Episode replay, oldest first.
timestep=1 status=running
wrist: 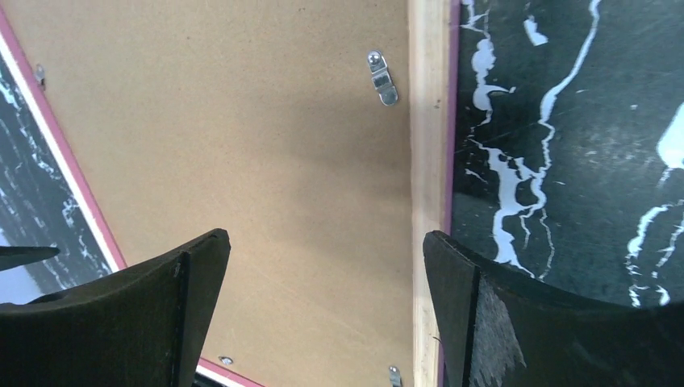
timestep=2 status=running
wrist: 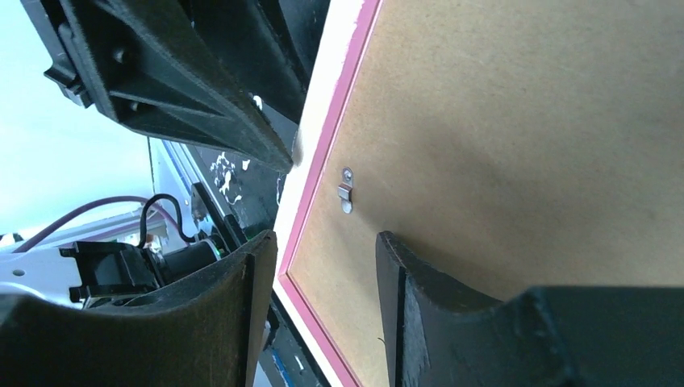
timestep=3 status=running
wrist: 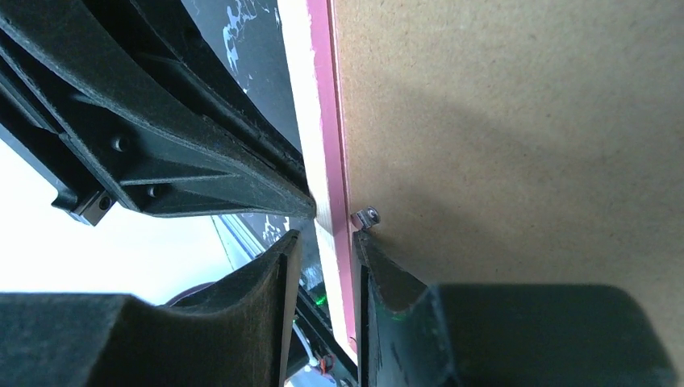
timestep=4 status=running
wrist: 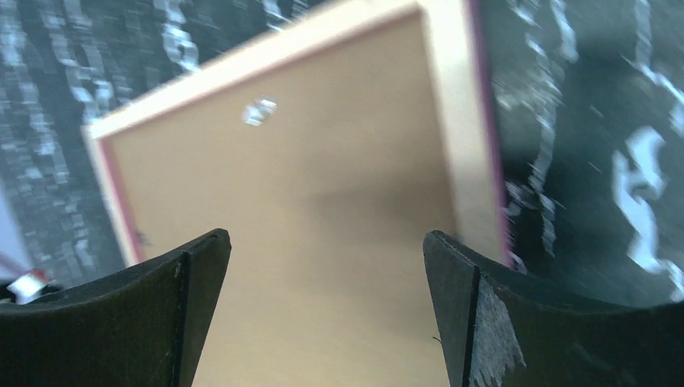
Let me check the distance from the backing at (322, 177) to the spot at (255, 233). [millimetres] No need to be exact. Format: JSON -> {"estimate_mm": 78}
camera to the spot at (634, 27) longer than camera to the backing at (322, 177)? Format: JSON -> {"estimate": false}
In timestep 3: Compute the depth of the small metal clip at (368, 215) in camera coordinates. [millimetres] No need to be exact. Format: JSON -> {"estimate_mm": 152}
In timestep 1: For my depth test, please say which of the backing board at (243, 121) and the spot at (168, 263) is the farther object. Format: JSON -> {"estimate": "backing board at (243, 121)"}
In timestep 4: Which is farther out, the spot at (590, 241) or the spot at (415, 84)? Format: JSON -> {"estimate": "spot at (415, 84)"}
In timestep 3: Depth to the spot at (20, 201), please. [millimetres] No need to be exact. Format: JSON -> {"estimate_mm": 421}
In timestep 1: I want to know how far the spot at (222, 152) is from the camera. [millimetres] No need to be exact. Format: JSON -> {"estimate_mm": 230}
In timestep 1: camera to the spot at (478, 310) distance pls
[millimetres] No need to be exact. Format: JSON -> {"estimate_mm": 93}
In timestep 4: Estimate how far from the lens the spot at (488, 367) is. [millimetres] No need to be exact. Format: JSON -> {"estimate_mm": 87}
